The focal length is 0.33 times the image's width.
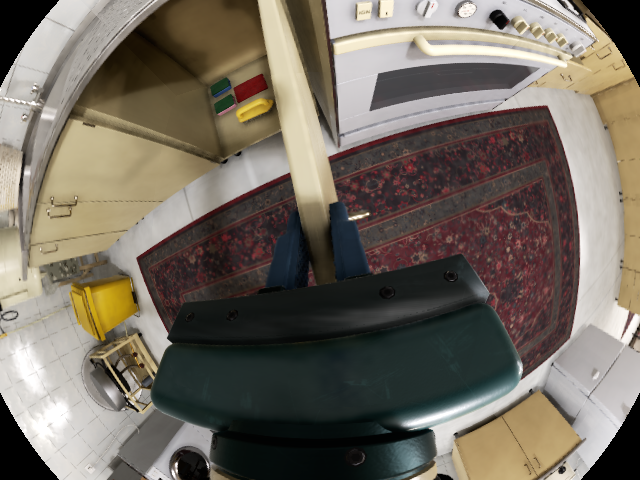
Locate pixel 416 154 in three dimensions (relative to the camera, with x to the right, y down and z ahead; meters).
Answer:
(0.423, -0.374, 0.819)

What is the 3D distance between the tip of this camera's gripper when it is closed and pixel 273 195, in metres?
0.805

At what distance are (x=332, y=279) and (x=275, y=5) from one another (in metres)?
0.238

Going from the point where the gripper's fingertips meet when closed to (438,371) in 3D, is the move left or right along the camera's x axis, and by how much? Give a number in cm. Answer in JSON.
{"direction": "right", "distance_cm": 2.6}

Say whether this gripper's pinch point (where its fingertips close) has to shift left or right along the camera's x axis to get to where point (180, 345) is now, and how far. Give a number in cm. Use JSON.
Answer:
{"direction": "left", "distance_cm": 4.8}

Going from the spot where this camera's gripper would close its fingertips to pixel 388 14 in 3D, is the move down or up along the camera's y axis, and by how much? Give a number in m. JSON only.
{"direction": "up", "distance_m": 0.308}

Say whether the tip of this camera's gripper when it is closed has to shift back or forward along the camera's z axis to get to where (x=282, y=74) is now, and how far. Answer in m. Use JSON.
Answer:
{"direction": "back", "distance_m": 0.039}

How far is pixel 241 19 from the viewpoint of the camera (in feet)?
1.492

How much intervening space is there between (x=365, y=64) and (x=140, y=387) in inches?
100.83

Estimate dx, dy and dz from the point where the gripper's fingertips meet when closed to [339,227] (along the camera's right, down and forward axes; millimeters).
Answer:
(11, 9, -37)

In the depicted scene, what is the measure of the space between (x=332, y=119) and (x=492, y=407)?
2.252 metres

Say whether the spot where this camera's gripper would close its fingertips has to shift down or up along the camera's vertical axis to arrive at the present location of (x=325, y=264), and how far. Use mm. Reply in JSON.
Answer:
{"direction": "down", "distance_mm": 30}

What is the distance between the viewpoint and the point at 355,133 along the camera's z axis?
2.263ft

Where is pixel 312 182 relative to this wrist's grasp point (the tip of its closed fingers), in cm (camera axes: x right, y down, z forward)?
(-0.4, -1.8, -3.1)

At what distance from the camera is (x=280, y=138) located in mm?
878

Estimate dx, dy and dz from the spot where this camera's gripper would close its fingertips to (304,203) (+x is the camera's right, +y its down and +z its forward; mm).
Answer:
(-9, -6, -29)

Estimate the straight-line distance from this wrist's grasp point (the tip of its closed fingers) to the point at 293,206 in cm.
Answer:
77.4

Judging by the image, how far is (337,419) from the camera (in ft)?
0.108

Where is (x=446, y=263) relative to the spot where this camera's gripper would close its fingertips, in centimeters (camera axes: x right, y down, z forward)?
(4.1, 2.3, -9.2)

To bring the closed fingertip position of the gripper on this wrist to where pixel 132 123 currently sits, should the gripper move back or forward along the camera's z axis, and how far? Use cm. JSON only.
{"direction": "forward", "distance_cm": 17.0}
